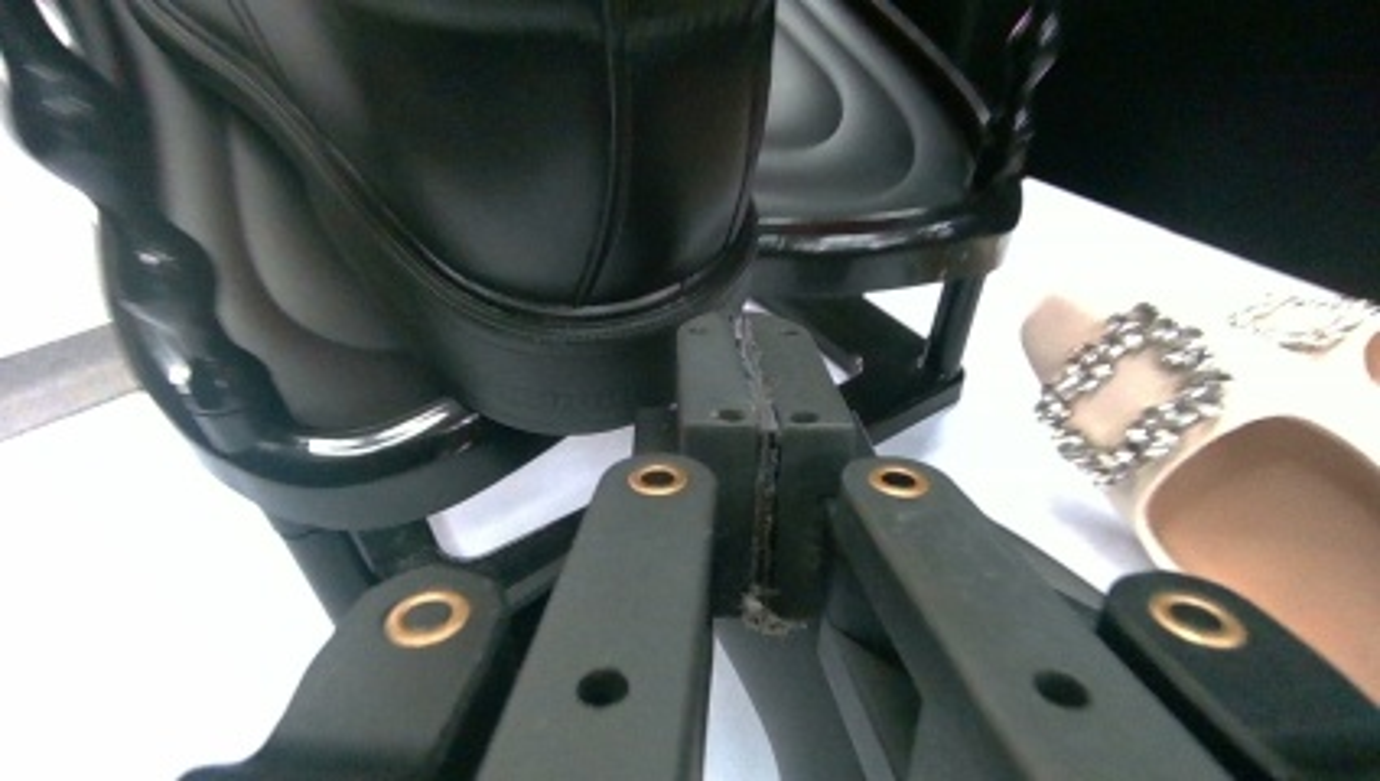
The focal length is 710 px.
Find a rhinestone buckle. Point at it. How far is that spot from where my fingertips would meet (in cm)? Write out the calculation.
Where the fingertips would meet: pixel (753, 403), depth ≈ 11.2 cm
Rhinestone buckle: pixel (1137, 333), depth ≈ 22.1 cm
Forward = object depth - fingertip depth = 22.1 - 11.2 = 10.9 cm
Right of the fingertips ≈ 13.1 cm
Down from the fingertips ≈ -2.0 cm
Distance = √(forward² + right² + down²) = √(10.9² + 13.1² + (-2.0)²) = 17.2 cm
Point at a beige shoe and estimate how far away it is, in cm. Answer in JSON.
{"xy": [1235, 460], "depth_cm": 21.7}
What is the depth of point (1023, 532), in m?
0.26
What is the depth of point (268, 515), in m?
0.17
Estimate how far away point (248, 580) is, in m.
0.25
